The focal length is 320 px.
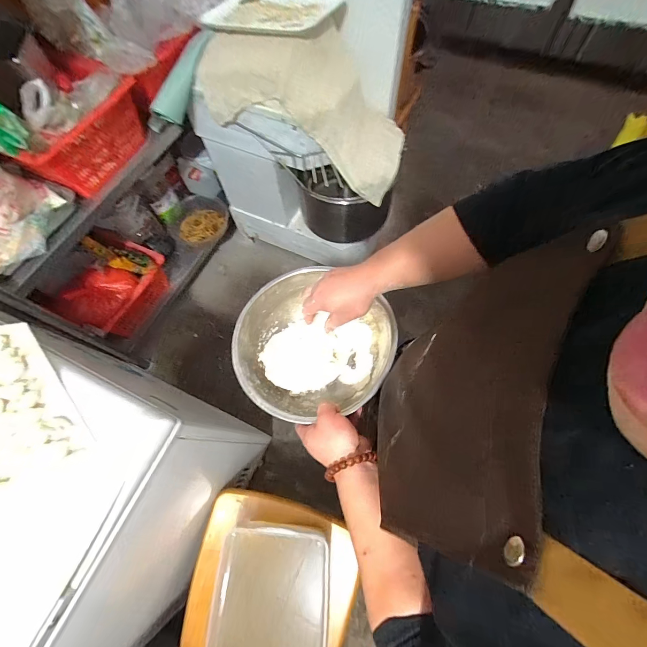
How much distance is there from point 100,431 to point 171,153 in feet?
4.542

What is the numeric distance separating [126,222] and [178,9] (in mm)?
806

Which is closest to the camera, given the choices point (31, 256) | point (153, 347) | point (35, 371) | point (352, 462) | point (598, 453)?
point (598, 453)

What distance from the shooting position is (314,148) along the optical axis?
1056 millimetres

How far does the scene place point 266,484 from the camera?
1.368m

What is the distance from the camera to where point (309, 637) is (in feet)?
2.630

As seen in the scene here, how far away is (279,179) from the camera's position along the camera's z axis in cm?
123.9

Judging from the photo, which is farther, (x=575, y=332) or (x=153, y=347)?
(x=153, y=347)

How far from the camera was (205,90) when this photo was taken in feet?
3.223

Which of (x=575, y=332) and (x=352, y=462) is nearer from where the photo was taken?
(x=575, y=332)

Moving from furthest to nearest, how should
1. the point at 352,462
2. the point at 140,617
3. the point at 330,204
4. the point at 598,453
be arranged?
the point at 330,204 → the point at 140,617 → the point at 352,462 → the point at 598,453

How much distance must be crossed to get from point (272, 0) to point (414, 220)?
1.192 metres

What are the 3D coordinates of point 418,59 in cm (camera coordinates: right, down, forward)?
(45.5, -126.0, 151.2)

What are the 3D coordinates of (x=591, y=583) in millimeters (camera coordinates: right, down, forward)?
(122, 118, 145)

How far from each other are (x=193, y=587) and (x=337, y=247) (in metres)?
1.312

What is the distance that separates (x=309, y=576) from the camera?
89.1 cm

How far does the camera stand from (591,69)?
1.864 meters

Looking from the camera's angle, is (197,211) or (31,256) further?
(197,211)

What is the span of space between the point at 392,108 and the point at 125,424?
205.0cm

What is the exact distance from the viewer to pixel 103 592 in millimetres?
787

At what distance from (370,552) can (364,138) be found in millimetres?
1112

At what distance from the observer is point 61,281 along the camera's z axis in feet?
3.812

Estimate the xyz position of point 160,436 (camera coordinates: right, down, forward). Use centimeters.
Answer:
(-26.4, 18.3, 51.5)
